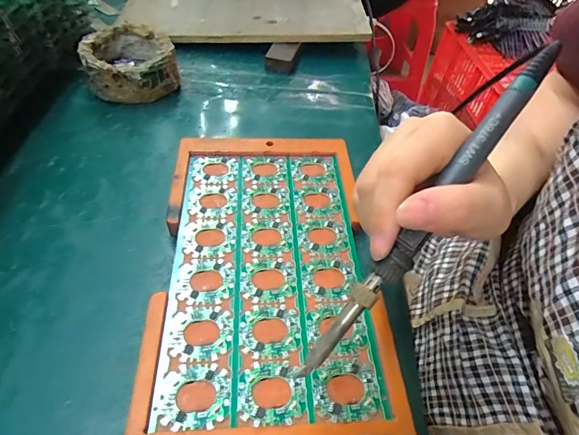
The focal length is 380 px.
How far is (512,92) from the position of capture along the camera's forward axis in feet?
0.609

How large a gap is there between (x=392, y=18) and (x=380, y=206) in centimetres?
144.5

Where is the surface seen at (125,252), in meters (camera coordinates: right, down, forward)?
(-0.114, 0.024, 0.267)

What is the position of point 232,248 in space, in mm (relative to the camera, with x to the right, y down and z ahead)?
(-39, 21, 260)

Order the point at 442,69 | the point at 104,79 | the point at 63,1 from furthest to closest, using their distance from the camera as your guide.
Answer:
the point at 442,69 → the point at 63,1 → the point at 104,79

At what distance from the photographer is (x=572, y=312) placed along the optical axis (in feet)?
0.618

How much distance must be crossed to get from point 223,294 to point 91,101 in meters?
0.254

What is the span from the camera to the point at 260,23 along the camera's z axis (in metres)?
0.455

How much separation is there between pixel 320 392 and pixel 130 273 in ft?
0.471

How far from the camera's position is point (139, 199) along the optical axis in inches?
11.74

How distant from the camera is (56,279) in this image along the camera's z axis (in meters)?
0.247

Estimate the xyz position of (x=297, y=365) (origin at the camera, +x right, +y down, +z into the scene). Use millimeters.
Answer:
(5, 82, 212)

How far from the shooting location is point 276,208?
0.285 metres

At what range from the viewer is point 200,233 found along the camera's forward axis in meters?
0.266

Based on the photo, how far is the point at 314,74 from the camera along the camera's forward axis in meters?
0.429

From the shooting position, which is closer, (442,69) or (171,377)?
(171,377)

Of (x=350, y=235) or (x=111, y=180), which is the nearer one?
(x=350, y=235)

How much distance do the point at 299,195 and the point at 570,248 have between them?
0.561ft

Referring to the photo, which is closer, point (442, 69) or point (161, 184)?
point (161, 184)

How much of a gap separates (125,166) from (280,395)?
22.4cm

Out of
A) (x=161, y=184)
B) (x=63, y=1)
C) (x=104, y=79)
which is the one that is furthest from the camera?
(x=63, y=1)

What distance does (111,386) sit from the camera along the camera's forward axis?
0.211 m

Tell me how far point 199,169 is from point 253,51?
207 mm
